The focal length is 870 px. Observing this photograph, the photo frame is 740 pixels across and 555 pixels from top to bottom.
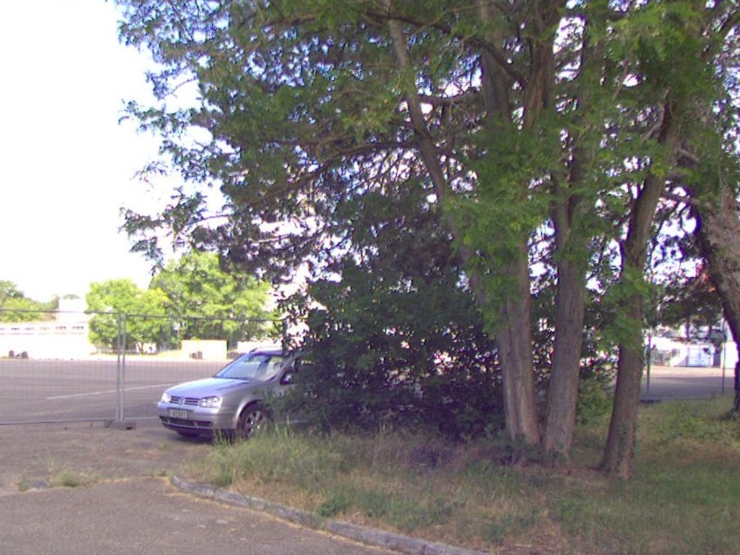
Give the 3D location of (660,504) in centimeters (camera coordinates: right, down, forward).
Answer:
(242, 185, 768)

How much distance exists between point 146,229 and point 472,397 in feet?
14.7

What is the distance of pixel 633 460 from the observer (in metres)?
11.0

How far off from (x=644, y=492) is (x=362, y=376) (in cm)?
425

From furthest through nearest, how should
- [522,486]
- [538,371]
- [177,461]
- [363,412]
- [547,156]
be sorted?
1. [363,412]
2. [177,461]
3. [538,371]
4. [522,486]
5. [547,156]

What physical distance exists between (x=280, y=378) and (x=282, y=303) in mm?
3399

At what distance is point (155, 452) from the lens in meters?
11.6

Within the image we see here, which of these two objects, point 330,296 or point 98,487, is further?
point 330,296

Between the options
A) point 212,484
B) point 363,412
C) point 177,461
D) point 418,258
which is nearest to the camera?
point 212,484

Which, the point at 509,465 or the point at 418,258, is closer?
the point at 509,465

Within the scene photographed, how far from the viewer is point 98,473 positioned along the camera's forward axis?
31.3 ft

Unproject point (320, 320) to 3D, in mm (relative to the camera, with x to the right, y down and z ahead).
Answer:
(-567, 465, 9858)

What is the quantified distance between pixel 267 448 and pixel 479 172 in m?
3.76

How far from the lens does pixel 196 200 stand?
10731 mm

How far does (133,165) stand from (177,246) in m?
1.15

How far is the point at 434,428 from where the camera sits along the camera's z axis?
10599mm

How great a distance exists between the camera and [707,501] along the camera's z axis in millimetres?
7903

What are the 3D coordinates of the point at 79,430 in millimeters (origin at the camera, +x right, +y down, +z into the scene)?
(-4775, 2408, 13797)

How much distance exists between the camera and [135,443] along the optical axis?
12392mm

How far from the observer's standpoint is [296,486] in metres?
8.14

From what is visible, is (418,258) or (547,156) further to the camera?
(418,258)

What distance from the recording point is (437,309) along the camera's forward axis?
1025cm

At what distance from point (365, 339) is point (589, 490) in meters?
2.89
